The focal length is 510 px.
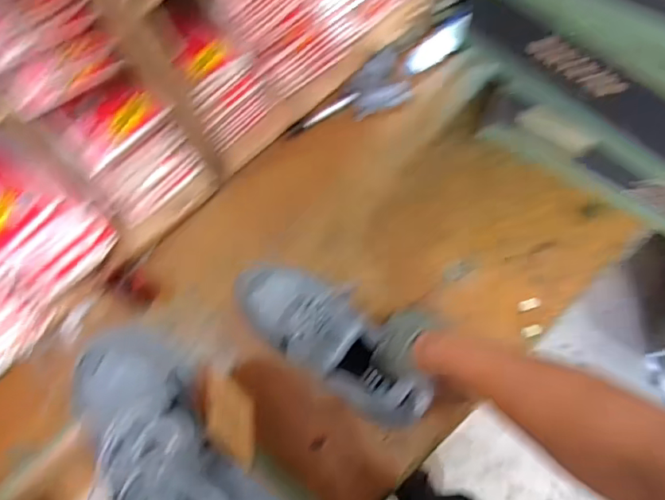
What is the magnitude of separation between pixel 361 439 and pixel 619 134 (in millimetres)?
511

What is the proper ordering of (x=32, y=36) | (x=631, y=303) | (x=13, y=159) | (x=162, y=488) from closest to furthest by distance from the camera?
1. (x=162, y=488)
2. (x=32, y=36)
3. (x=13, y=159)
4. (x=631, y=303)

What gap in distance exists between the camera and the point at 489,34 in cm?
70.0

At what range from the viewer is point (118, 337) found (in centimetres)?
67.6

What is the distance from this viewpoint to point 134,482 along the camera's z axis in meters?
0.38

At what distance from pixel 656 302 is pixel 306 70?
1239 millimetres

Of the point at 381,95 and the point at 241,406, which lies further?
the point at 381,95

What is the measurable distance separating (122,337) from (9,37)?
1.231 feet

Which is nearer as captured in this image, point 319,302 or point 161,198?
point 319,302

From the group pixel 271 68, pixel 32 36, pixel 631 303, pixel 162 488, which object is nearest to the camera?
pixel 162 488

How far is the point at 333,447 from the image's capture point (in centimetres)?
69.1

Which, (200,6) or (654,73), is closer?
(654,73)

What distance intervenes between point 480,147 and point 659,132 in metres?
0.30

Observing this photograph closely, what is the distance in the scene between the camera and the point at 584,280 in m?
0.75

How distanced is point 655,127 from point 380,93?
1.338 feet

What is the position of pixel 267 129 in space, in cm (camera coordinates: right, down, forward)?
(-10.7, -19.8, 83.9)

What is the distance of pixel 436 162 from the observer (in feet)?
2.79

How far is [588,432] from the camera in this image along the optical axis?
1.276 ft

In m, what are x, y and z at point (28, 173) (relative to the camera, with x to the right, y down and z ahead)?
(-0.425, -0.107, 0.713)

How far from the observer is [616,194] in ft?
2.61

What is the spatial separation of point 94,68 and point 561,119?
1.992 feet

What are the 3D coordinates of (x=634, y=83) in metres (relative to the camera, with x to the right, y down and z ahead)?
(0.336, -0.185, 0.569)

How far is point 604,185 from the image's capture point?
0.80m
